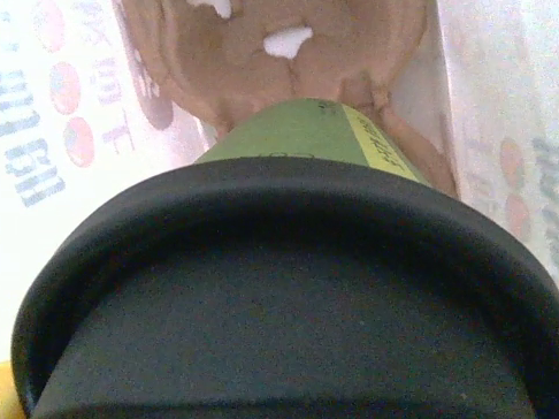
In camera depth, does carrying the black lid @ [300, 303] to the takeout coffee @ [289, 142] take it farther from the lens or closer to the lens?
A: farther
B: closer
A
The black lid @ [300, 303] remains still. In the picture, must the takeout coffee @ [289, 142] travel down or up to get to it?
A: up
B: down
B
